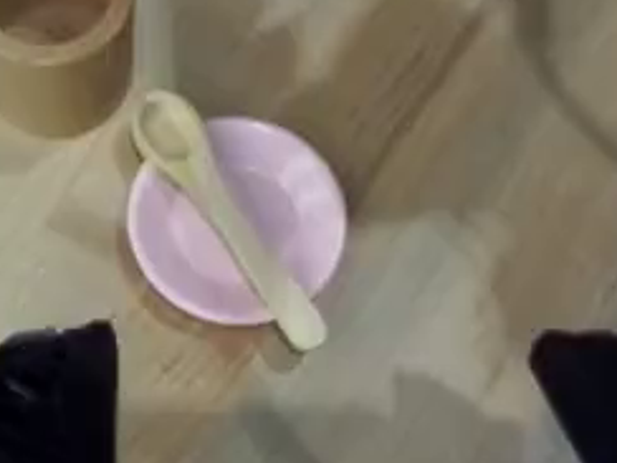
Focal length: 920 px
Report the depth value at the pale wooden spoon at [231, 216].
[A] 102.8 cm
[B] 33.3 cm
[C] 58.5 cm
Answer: [B]
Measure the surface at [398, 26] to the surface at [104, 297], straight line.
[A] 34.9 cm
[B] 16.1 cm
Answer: [B]
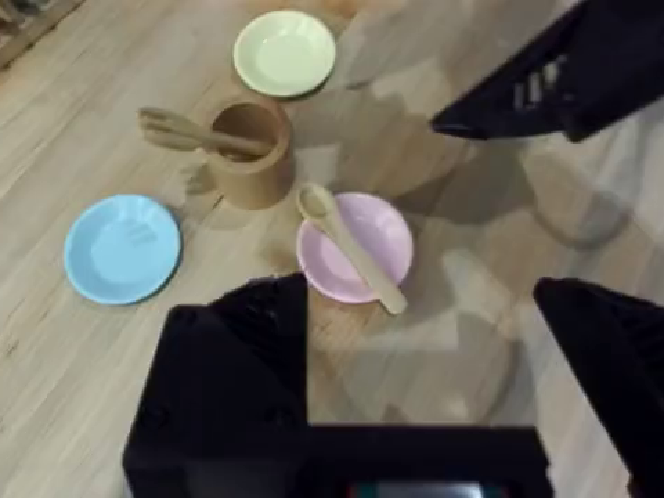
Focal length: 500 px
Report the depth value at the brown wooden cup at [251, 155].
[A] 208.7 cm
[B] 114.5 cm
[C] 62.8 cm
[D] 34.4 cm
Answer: [D]
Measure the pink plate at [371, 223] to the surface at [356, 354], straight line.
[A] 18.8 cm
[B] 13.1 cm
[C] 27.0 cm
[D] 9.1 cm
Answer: [D]
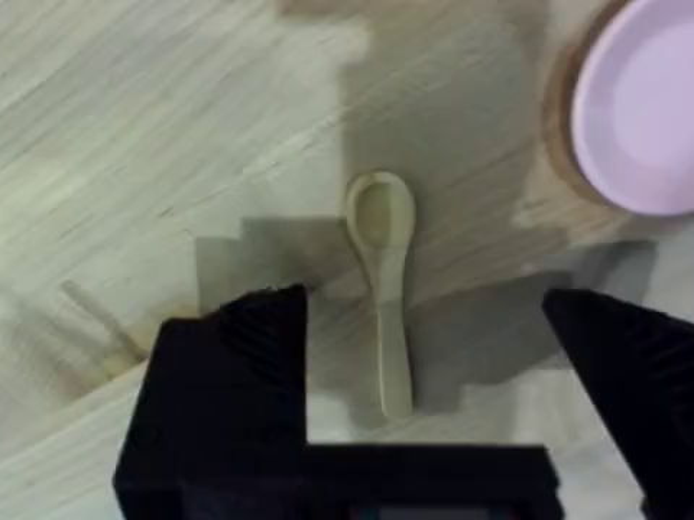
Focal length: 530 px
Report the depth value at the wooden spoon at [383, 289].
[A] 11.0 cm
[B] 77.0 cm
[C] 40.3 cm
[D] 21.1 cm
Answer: [D]
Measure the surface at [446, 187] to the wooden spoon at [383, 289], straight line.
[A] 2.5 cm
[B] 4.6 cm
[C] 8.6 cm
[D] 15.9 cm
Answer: [B]
